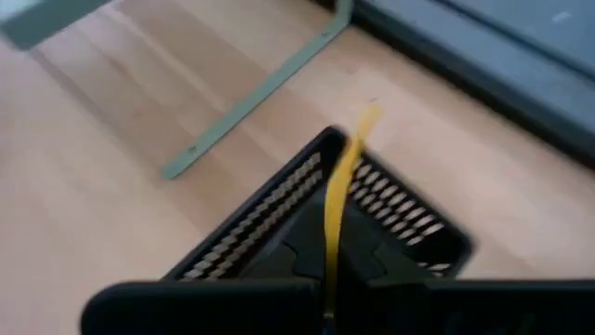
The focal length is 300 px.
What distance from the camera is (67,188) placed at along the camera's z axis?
242mm

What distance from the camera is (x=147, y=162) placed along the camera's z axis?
0.251m

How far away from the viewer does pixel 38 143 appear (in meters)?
0.258

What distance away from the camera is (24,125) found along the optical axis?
266 mm

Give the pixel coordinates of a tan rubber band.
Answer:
(337,209)

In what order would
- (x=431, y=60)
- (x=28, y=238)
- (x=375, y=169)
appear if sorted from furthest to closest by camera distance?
(x=431, y=60) > (x=28, y=238) > (x=375, y=169)

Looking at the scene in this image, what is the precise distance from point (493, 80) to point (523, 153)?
68mm

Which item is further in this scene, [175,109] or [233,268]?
[175,109]

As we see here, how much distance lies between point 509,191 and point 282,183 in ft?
0.609

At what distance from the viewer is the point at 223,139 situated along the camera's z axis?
25.9 cm

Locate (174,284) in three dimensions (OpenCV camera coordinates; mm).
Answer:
(-14, 14, 35)

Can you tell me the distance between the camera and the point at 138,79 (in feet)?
0.936

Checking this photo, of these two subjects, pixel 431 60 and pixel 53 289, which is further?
pixel 431 60

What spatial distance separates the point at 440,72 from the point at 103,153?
0.306m

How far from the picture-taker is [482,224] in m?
0.229

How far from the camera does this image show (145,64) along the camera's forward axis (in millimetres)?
293

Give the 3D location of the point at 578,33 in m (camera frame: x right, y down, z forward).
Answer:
(0.290, -0.136, 0.309)

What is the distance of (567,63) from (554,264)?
7.91 inches
